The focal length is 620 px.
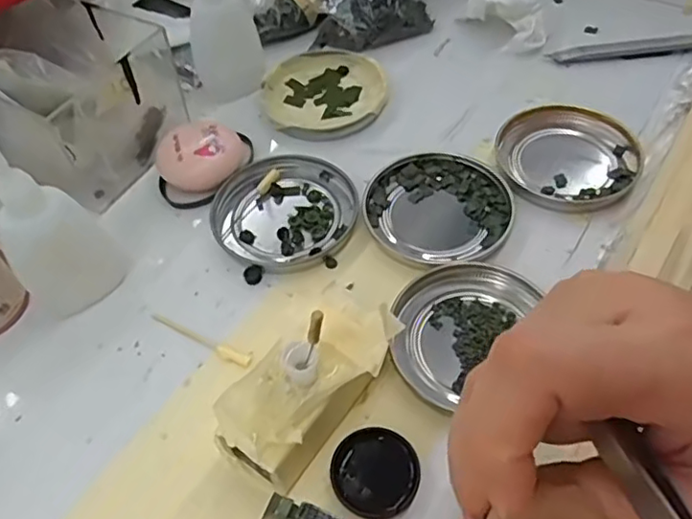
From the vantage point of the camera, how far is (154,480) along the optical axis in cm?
26.4

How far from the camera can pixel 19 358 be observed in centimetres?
30.1

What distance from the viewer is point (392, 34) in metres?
0.430

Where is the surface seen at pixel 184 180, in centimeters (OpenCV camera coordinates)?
(-9.1, -4.5, 35.0)

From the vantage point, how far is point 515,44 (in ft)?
1.382

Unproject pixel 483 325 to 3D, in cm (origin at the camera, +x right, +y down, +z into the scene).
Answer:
(6.6, 3.1, 29.6)

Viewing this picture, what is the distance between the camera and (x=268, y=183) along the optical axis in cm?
35.5

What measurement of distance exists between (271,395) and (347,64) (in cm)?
25.6

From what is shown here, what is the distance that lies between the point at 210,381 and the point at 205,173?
12.3cm

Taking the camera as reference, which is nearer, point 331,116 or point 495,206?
point 495,206

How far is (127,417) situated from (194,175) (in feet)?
0.453

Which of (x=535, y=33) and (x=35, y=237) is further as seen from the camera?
(x=535, y=33)

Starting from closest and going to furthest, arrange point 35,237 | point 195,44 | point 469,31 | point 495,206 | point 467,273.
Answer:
point 35,237 → point 467,273 → point 495,206 → point 195,44 → point 469,31

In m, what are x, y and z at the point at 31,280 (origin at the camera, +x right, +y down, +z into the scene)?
(-0.148, 0.010, 0.291)

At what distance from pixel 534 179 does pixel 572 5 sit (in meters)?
0.185

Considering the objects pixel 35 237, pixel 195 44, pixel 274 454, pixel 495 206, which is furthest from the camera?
pixel 195 44

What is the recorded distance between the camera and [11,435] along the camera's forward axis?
0.279 m

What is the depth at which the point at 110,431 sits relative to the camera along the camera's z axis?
278 millimetres

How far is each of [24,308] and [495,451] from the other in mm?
264

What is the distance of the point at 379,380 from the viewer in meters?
0.282

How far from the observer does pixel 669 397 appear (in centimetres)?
14.1

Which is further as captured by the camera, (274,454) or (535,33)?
(535,33)
